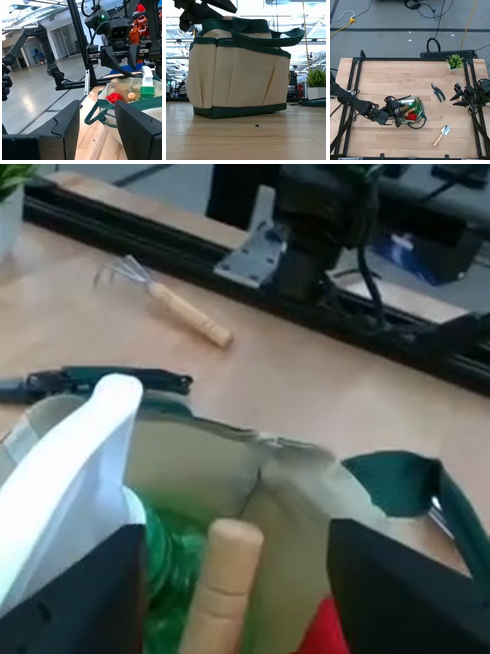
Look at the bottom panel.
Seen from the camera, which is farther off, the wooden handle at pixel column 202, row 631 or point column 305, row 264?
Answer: point column 305, row 264
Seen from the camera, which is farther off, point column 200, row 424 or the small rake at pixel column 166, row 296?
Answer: the small rake at pixel column 166, row 296
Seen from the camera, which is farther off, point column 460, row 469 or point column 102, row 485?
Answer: point column 460, row 469
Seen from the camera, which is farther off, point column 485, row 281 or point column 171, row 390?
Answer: point column 485, row 281
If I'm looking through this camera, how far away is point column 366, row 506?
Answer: 7.7 in
